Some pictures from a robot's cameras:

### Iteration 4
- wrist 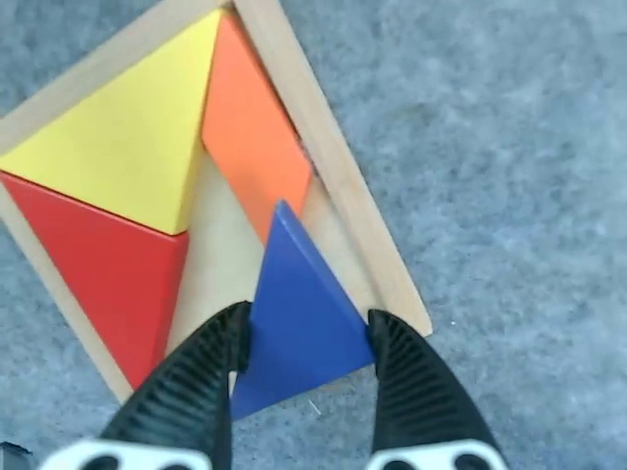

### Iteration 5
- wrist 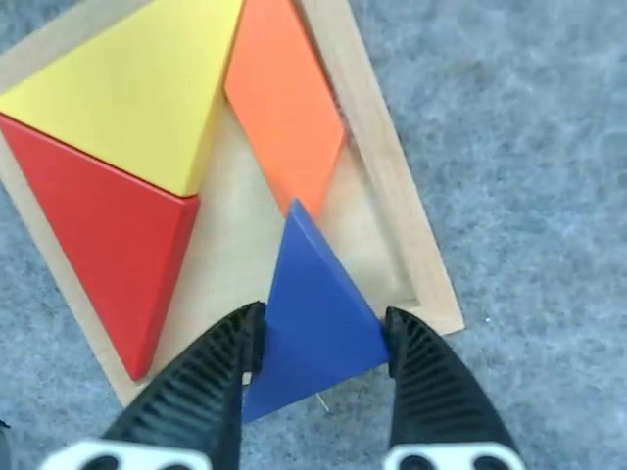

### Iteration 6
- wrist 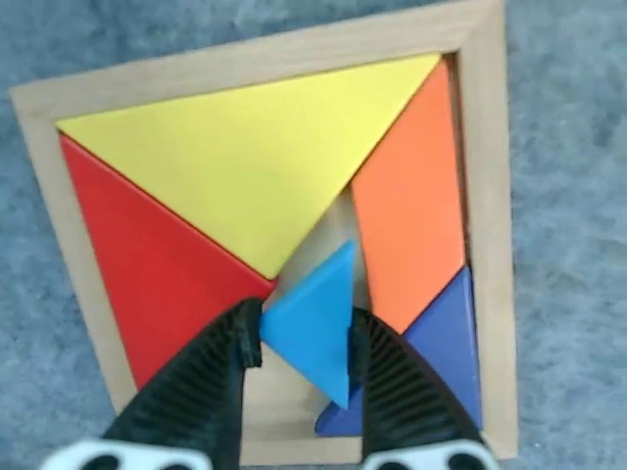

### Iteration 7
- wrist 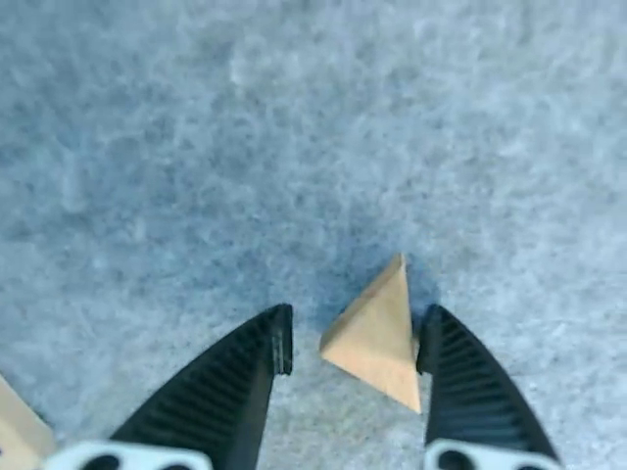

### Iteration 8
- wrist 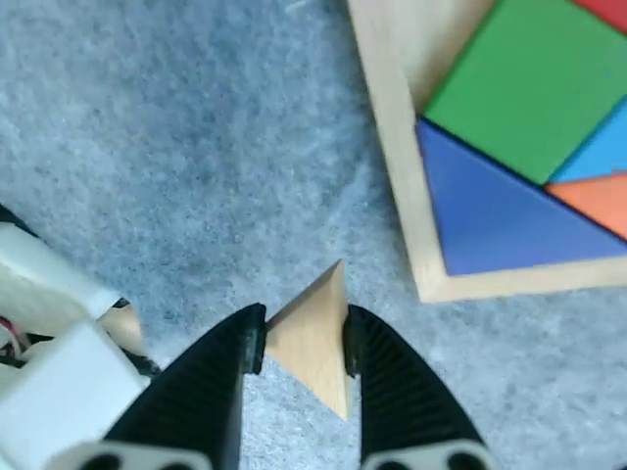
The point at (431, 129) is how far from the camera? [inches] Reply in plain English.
I'd say 4.4 inches.
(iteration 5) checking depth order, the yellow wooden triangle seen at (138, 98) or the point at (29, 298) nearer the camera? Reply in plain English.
The yellow wooden triangle seen at (138, 98) is closer.
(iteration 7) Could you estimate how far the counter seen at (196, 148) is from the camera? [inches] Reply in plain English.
The camera is 4.0 inches from the counter seen at (196, 148).
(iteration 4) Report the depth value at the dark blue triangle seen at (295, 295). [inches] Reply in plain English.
4.5 inches from the camera.
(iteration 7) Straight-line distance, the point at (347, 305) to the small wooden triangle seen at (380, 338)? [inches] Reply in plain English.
My estimate is 0.5 inches.
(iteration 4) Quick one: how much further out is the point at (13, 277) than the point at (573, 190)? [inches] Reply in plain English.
Estimated 2.0 inches.
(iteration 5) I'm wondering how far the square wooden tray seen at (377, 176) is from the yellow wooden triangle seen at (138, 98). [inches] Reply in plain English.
Close to 2.7 inches.
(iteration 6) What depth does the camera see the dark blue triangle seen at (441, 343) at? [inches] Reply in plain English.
Around 4.6 inches.
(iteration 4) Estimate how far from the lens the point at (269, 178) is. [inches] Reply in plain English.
Around 5.2 inches.
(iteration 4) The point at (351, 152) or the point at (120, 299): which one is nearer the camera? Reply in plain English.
The point at (351, 152) sits closer.
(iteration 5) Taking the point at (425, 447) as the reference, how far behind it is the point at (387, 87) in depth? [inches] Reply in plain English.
The point at (387, 87) is farther by 1.5 inches.
